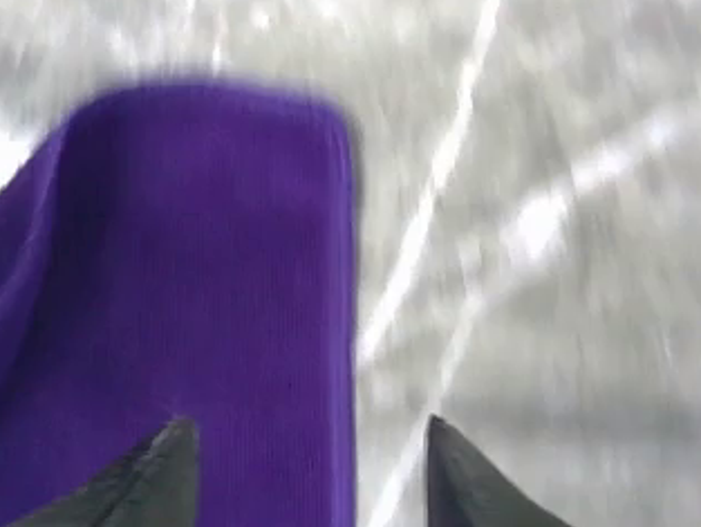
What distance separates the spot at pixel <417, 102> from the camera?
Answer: The spot at pixel <417, 102> sits about 22.0 centimetres away.
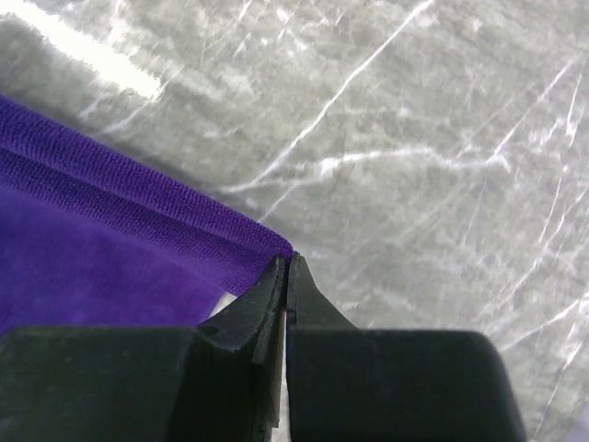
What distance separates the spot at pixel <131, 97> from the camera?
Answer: The spot at pixel <131, 97> sits about 20.6 centimetres away.
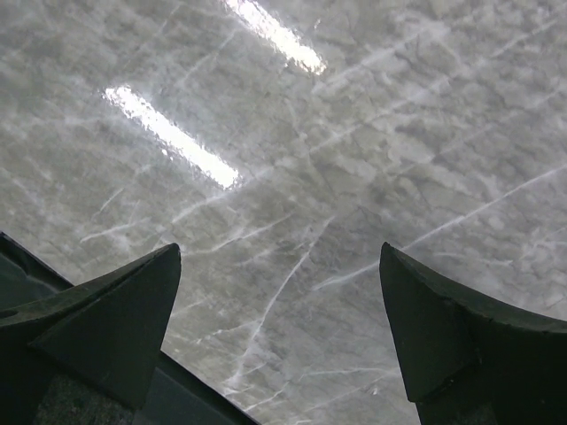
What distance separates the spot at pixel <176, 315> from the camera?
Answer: The spot at pixel <176, 315> sits about 23.2 centimetres away.
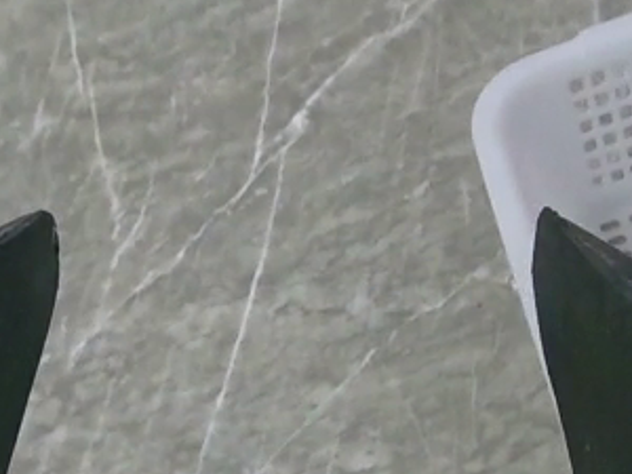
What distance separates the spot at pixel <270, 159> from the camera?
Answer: The spot at pixel <270, 159> sits about 54.8 centimetres away.
